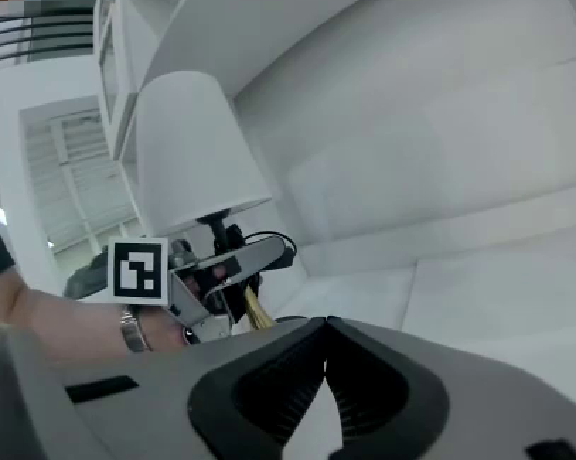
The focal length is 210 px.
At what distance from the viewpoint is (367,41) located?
27.0cm

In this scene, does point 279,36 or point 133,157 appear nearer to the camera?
point 279,36

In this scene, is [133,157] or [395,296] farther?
[133,157]

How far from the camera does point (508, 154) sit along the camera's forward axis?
208mm

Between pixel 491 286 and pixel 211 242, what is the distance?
0.452 m

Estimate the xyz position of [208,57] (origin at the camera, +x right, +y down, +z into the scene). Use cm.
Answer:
(-15.0, -29.0, 30.0)

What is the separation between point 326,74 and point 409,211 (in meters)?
0.312

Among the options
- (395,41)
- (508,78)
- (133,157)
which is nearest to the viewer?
(508,78)

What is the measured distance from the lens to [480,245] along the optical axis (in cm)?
27.8

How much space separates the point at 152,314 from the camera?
212 millimetres

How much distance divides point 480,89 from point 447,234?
249mm

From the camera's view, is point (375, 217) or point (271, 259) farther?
point (375, 217)

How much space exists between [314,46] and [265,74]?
13.9 cm

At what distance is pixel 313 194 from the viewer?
0.481 metres

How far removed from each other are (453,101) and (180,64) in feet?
1.487

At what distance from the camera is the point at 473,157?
24.8cm

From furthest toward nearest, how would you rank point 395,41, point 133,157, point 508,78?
point 133,157
point 395,41
point 508,78

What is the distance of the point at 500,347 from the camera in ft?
0.460

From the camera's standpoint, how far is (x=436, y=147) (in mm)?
280

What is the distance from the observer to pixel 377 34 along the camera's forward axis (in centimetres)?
25.4

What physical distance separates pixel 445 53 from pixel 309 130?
11.51 inches

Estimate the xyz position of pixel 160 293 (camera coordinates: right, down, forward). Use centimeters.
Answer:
(-12.0, 6.0, 19.2)

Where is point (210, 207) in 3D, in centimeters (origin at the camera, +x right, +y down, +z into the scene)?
(-7.9, -2.2, 21.4)
